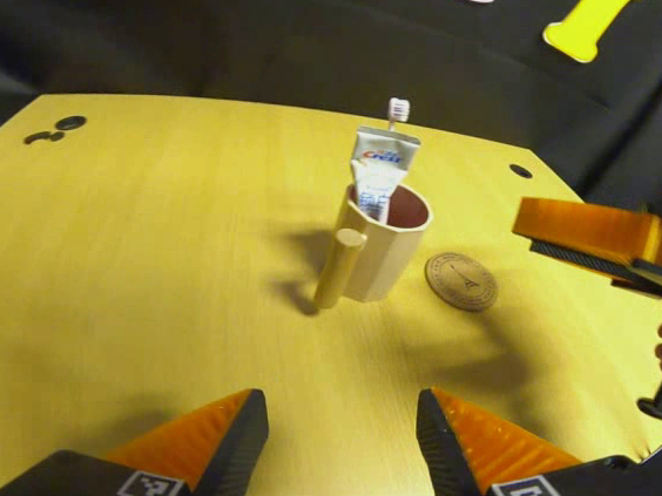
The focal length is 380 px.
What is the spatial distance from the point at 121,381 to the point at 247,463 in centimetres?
17.8

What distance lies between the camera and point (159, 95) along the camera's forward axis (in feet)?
1.888

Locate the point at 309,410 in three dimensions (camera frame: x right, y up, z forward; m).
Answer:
(-0.017, -0.139, 0.259)

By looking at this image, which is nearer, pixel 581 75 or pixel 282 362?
pixel 282 362

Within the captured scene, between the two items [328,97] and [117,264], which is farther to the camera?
[328,97]

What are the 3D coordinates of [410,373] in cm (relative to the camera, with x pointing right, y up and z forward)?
(6.7, -12.3, 30.3)

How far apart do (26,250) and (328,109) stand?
21.80 inches

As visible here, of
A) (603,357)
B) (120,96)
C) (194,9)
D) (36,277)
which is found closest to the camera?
(36,277)

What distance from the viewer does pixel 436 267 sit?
0.410 m

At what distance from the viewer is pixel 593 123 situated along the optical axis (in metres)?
0.684

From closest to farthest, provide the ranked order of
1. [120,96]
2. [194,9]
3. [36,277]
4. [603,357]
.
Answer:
[36,277] → [603,357] → [194,9] → [120,96]

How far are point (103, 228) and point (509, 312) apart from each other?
45.1 centimetres

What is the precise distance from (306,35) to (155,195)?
0.369 meters

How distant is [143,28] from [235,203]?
0.381m

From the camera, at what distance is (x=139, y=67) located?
504mm

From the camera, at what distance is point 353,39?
0.518 m

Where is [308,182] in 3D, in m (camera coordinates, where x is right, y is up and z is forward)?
(-0.030, 0.097, 0.482)

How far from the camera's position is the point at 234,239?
37.5 centimetres

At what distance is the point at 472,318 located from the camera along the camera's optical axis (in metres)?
0.367

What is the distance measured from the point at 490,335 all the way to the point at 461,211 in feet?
0.763

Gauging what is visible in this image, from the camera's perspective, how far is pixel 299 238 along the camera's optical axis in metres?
0.399

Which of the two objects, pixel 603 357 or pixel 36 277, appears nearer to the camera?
pixel 36 277

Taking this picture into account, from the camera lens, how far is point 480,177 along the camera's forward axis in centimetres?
60.9
